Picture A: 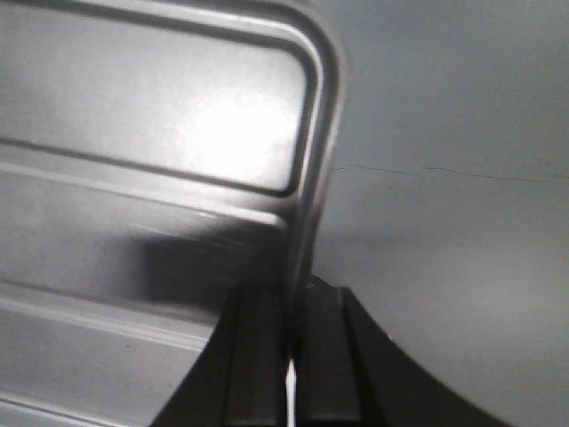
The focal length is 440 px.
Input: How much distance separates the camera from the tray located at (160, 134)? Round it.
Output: 12 cm
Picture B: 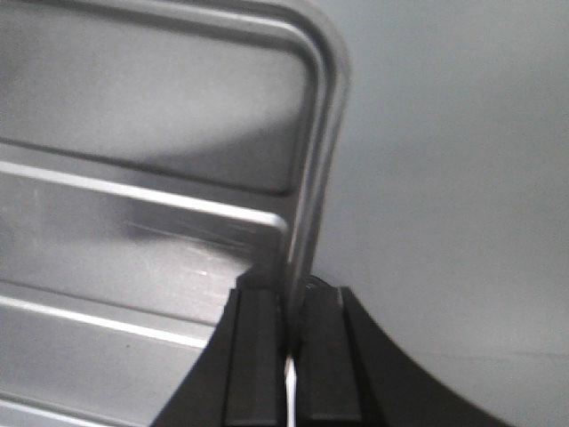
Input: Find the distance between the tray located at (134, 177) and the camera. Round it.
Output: 13 cm
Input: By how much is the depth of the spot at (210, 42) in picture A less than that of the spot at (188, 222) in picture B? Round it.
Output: 2 cm
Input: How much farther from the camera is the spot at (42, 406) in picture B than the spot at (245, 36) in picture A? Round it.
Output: 6 cm
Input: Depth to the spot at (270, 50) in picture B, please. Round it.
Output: 12 cm
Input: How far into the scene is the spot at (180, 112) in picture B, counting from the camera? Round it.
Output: 13 cm
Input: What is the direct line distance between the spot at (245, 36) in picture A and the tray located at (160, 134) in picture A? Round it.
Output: 3 cm
